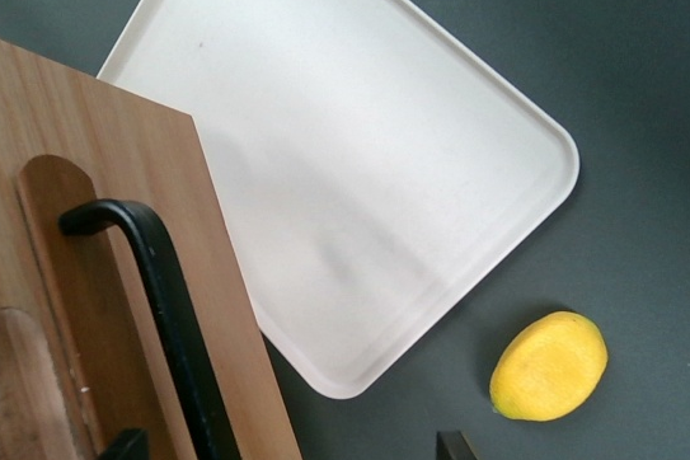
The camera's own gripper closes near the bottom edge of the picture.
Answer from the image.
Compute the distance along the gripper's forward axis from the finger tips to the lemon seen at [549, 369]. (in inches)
I'd say 6.1 inches.

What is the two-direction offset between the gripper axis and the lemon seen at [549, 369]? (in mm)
Move 158 millimeters to the right and 29 millimeters down.

